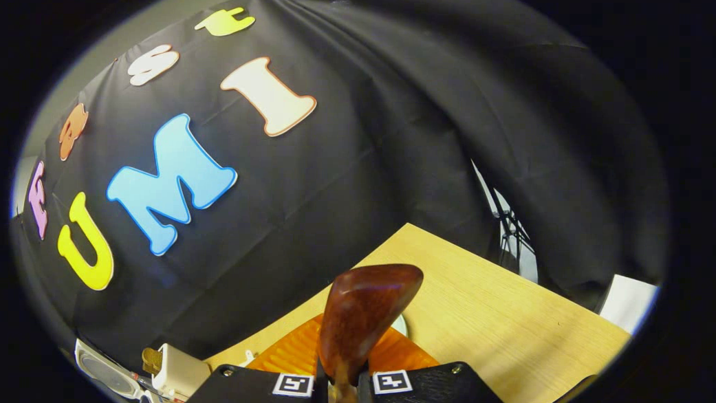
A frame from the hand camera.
Next, the distance between the surface at (348, 212) and the surface at (158, 193). Use centimetres. Just the number. 53.2
Which is further into the scene, the surface at (414, 157) or the dark wooden spoon at (362, 313)? surface at (414, 157)
At what distance from the camera does the surface at (224, 84) appear? Use centimetres. Just the number. 46.6
distance from camera to the surface at (348, 212)? Use centimetres. Just the number. 58.9
Estimate the camera's range to the surface at (158, 193). Use centimetres. Just the number. 40.8
